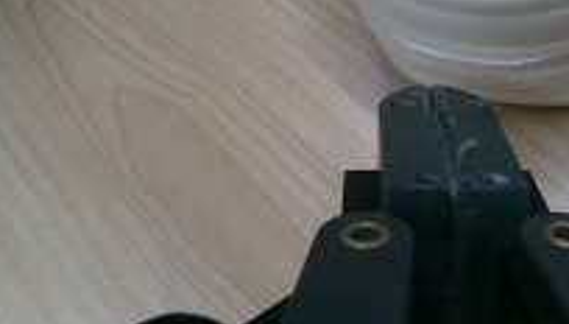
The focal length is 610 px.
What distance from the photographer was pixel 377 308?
0.200 ft

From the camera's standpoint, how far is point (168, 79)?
0.184 metres

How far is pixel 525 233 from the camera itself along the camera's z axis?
0.071 m

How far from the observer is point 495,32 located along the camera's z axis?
113 mm

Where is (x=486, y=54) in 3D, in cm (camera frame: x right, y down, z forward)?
(4.1, -2.1, 11.6)

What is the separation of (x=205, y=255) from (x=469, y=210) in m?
0.096

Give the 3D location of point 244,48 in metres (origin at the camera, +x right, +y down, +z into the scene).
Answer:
(-0.011, -0.033, 0.178)

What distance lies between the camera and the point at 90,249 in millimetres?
174

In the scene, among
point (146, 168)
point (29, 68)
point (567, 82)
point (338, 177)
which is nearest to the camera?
point (567, 82)

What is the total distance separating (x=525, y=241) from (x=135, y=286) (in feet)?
0.386

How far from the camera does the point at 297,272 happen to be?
0.149 metres

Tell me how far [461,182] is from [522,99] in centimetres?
6.7

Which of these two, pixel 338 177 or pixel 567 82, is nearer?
pixel 567 82

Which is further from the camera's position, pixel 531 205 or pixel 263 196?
pixel 263 196

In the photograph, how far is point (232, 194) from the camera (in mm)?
163

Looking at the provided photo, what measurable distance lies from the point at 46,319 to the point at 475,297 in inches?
5.05

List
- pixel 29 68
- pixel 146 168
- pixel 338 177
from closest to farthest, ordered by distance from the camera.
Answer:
pixel 338 177 → pixel 146 168 → pixel 29 68

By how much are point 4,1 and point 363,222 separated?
0.632ft

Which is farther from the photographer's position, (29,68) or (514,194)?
(29,68)

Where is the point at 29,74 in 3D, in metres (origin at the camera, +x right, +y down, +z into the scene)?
(-0.080, -0.029, 0.206)

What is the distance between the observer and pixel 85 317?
0.167m

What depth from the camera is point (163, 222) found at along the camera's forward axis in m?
0.168
